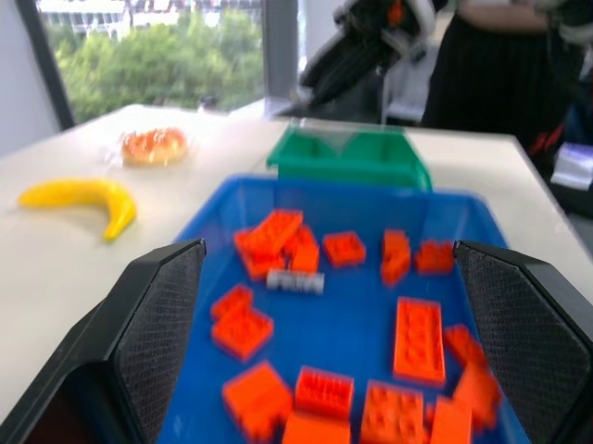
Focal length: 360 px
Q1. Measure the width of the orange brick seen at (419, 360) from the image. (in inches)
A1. Approximately 1.2 inches.

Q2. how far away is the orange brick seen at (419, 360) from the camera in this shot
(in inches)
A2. Estimated at 8.9 inches.

